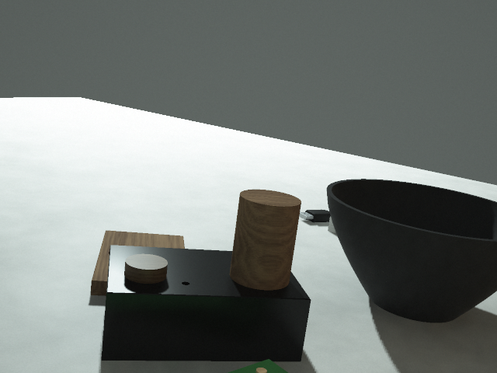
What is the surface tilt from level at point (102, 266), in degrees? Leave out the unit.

0

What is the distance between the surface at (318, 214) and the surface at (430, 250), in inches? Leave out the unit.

10

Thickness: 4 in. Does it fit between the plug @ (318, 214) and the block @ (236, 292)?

yes

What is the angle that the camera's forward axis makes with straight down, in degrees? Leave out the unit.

77

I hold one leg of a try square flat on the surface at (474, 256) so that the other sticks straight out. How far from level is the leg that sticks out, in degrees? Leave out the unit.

19

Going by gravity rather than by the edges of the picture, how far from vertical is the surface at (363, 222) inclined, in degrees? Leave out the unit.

14

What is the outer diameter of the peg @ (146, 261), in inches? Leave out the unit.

1

